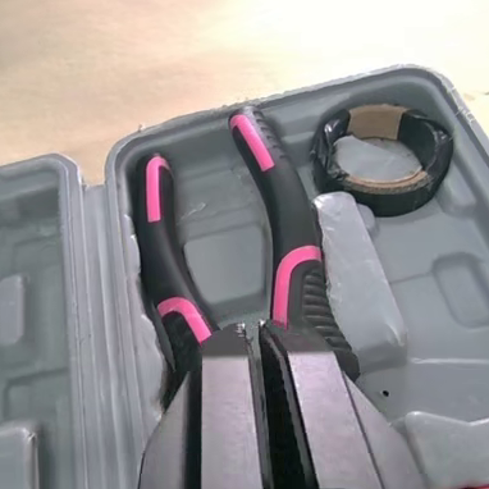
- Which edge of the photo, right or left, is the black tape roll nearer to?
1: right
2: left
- 1
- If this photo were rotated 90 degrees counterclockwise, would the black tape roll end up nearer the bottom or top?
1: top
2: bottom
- 1
